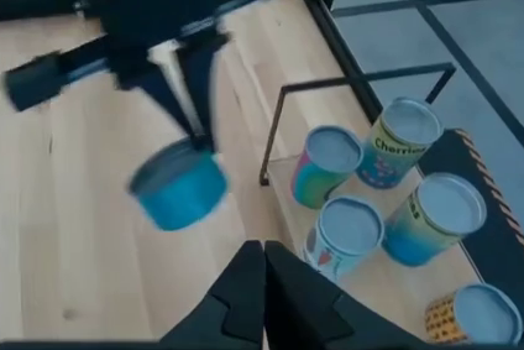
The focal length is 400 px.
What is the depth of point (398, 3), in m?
2.154
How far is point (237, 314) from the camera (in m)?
0.066
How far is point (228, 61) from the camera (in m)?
0.678
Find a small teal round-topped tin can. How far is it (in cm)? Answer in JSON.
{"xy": [178, 181], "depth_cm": 25.0}
